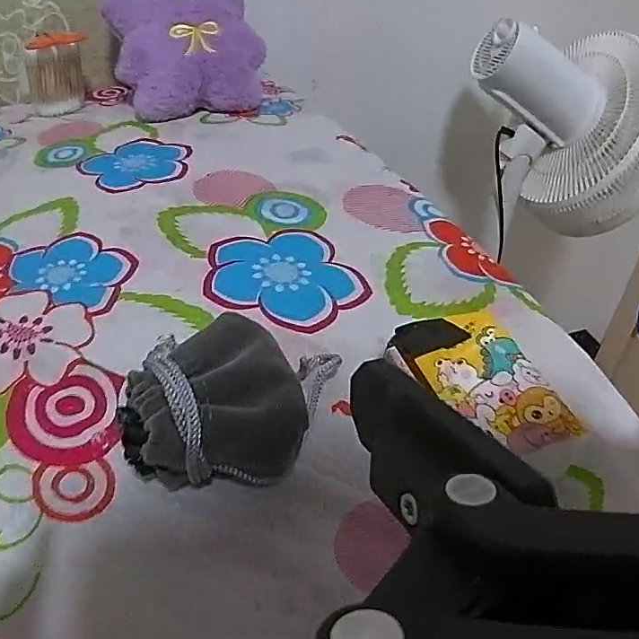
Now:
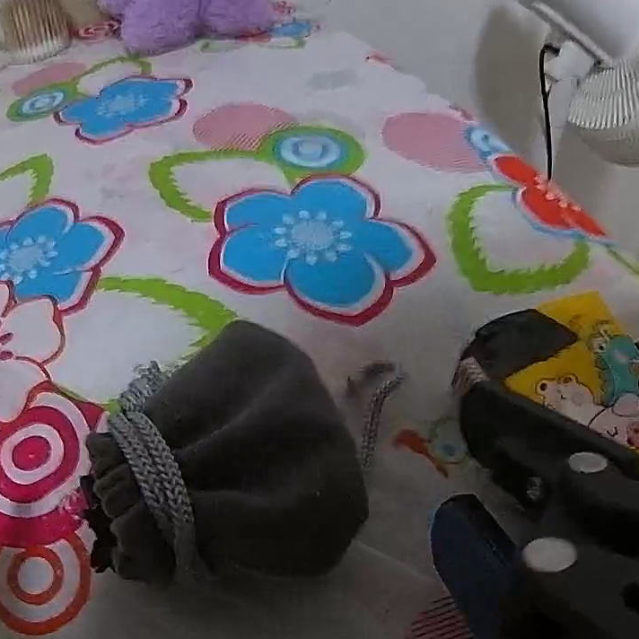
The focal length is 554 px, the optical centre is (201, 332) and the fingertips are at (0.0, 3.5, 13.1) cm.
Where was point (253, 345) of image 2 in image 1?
[240, 326]
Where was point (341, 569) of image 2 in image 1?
[290, 482]
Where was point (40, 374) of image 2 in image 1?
[76, 354]
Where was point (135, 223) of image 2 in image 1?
[147, 255]
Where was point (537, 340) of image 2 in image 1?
[441, 336]
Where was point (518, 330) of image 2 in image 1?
[428, 330]
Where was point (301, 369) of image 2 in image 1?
[268, 341]
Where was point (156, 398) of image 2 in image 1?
[174, 355]
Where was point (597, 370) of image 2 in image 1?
[482, 356]
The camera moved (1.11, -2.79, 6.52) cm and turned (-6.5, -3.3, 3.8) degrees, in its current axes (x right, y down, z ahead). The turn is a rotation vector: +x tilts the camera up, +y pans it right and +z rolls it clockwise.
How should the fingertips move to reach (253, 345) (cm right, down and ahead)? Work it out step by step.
Same point in image 1: (240, 326)
Lens distortion: small
Corrected for the turn = (240, 326) rotated by (6.5, 3.3, -3.8) degrees = (270, 259)
Shift in y = 259 − 345 = -86 px
Pixels from centre = 259 − 332 = -73 px
Depth = (focal length × move down − pixels from centre × move ahead) / shift = (554 × (-2.79) − (-73) × 6.52) / (-86) = (-1545.66 − (-475.96)) / (-86) = -1069.7 / (-86) = 12.4 cm
Right of the camera = (x − centre x) × depth / focal length = (253 − 201) × 12.4 / 554 = 1.2 cm
Down from the camera = (y − centre y) × depth / focal length = (345 − 332) × 12.4 / 554 = 0.3 cm
Offset = (right, down, depth) − fingertips = (1.2, 0.3, 12.4) − (0.0, 3.5, 13.1) = (1.2, -3.2, -0.7) cm
Between the fingers? no
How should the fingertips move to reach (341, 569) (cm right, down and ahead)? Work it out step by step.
Same point in image 1: (290, 482)
Lens distortion: too large to triangulate
Depth ≈ 11.9 cm
Right of the camera ≈ 3.3 cm
Down from the camera ≈ 5.6 cm
Offset = (right, down, depth) − fingertips = (3.3, 5.6, 11.9) − (0.0, 3.5, 13.1) = (3.3, 2.1, -1.2) cm
Between the fingers? maybe
